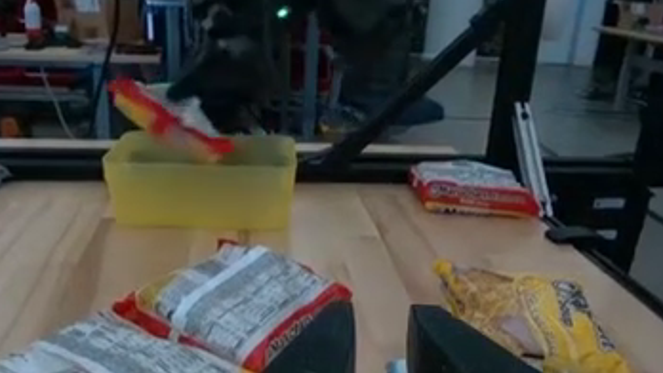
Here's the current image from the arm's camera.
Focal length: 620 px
The camera is separated from the point at (x=460, y=330) by 0.090m.
Of the point at (x=42, y=37) and the point at (x=246, y=294), the one in front from the camera's view is the point at (x=246, y=294).
The distance between the lens and the point at (x=454, y=103) is 3.676m.
The z-distance from the camera to the point at (x=157, y=356) is 0.350m.
The 3D distance between the point at (x=42, y=37) and the point at (x=246, y=294) comes to 2.920m.
The point at (x=301, y=257) appears at a camera distance of 0.564m.
Along the camera's viewing axis, the point at (x=492, y=282) is 0.453m out.
